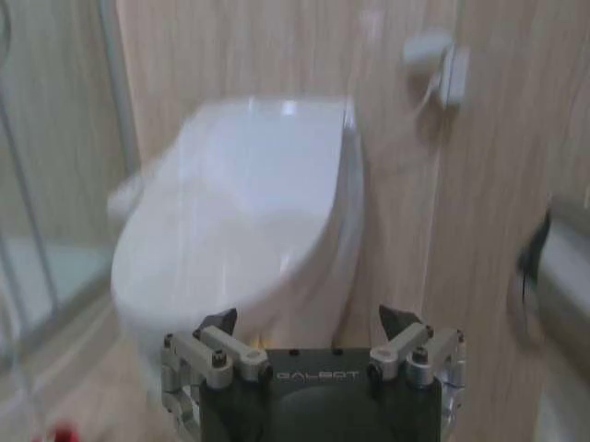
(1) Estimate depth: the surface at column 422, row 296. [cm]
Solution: 98.0
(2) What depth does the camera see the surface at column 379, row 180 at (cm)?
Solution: 93.4
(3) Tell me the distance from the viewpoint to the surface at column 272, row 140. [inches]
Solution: 25.5
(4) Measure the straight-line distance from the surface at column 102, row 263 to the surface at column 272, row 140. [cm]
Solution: 83.5
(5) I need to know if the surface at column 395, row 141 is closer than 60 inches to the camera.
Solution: Yep
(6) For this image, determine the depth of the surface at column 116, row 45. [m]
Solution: 1.001
